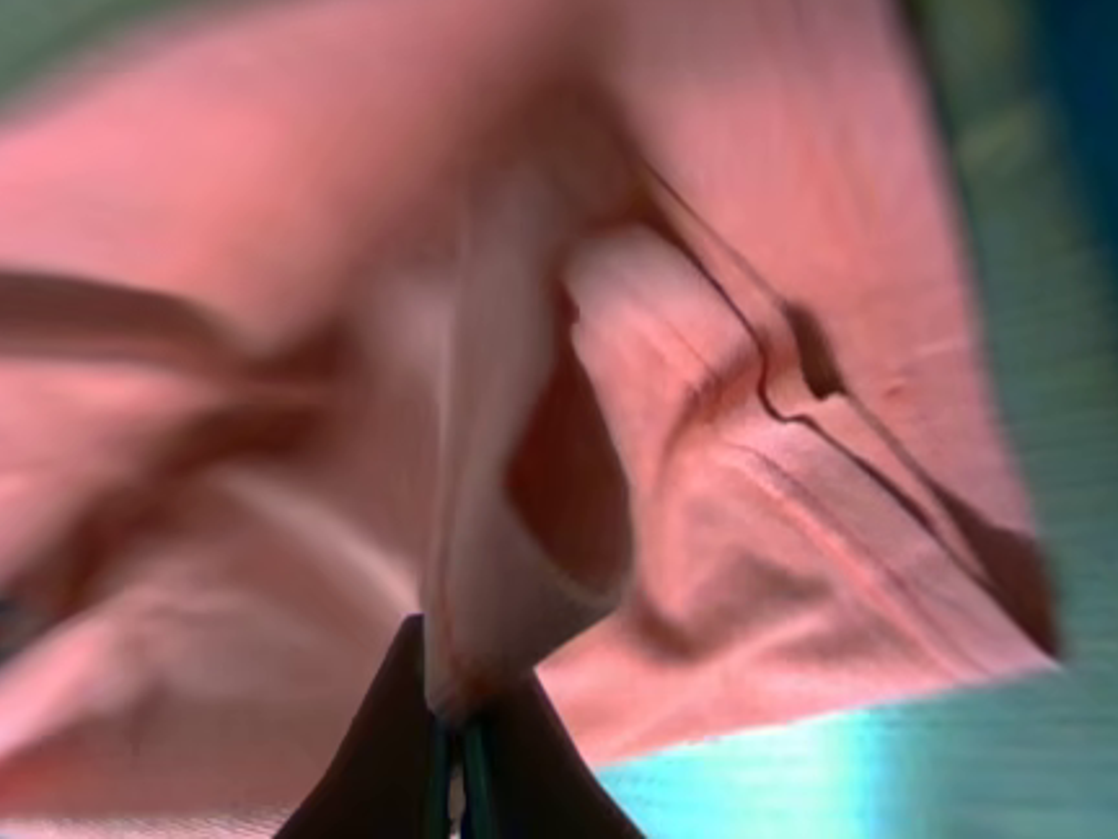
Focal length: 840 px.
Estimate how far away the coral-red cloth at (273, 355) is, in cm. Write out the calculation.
True span ≈ 19.1 cm
Endpoints: (199, 8), (349, 712)
Span in the image = √((349 - 199)² + (712 - 8)²) = 720 px
Depth = focal length · true span / span in the image = 840 · 19.1 / 720 = 22.3 cm
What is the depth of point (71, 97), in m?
0.222
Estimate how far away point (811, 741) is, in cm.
23.0
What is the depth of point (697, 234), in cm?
18.3
